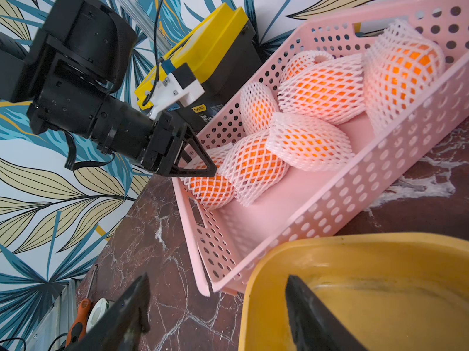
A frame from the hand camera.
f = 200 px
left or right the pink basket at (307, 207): Right
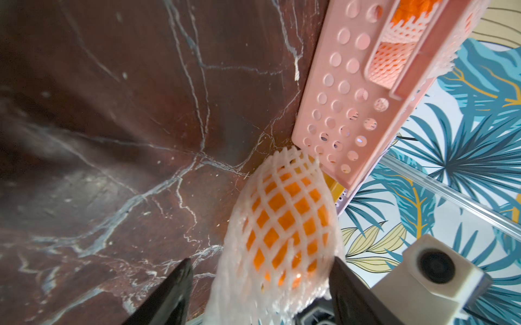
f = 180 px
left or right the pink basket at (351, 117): Right
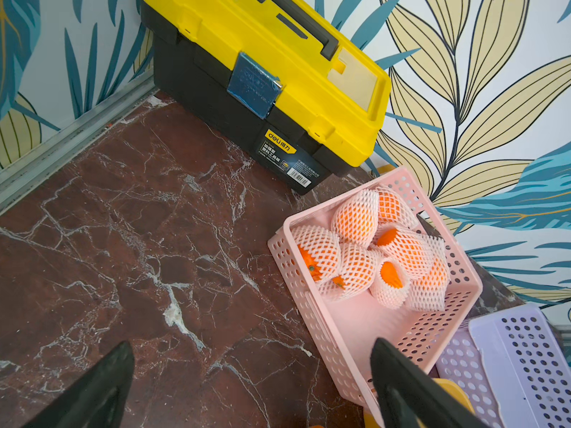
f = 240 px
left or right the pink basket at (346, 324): Right
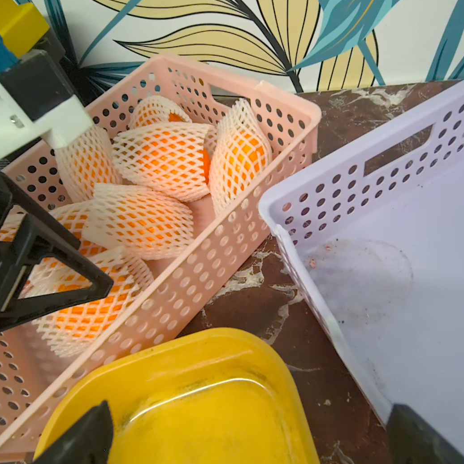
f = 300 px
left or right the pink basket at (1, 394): Left
